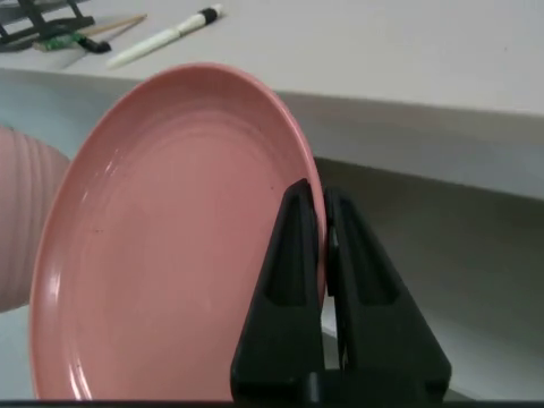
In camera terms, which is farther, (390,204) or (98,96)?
(390,204)

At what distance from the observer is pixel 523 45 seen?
24.0cm

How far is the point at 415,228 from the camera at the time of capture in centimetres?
60.1

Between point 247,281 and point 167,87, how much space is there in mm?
90

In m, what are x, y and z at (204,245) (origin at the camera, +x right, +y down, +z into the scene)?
(-0.028, 0.017, 0.157)

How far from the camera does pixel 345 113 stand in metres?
0.23

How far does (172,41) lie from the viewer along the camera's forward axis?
0.43 metres

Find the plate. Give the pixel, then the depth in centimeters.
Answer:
(169,237), 16.8 centimeters

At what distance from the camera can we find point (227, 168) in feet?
0.51

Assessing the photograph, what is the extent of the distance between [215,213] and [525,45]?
239 millimetres

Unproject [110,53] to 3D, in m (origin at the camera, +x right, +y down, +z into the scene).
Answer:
(-0.190, -0.177, 0.446)

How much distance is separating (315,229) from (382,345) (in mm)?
38

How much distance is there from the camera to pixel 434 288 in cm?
51.0

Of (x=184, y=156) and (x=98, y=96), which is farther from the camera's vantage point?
(x=98, y=96)

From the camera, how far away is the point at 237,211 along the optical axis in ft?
0.49

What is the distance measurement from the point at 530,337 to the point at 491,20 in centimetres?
36.6

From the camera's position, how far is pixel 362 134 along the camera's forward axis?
0.24 metres

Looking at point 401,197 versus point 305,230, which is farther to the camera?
point 401,197

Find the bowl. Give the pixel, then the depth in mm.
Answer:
(0, 215), 270 mm
